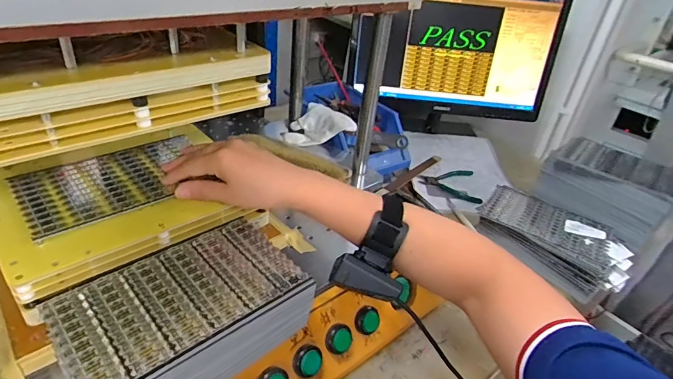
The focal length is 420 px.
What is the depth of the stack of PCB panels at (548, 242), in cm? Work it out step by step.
Edges: (496, 187), (624, 283)
True size across the view ≈ 25.9 cm
Apparent size = √((624 − 496)² + (283 − 187)²) = 160 px
Distance = focal length × true size ÷ apparent size = 420 × 25.9 ÷ 160 = 68.0 cm
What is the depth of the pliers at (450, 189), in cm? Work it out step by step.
Edges: (421, 182), (481, 199)
True size across the view ≈ 12.6 cm
Apparent size = √((481 − 421)² + (199 − 182)²) = 62 px
Distance = focal length × true size ÷ apparent size = 420 × 12.6 ÷ 62 = 85.4 cm
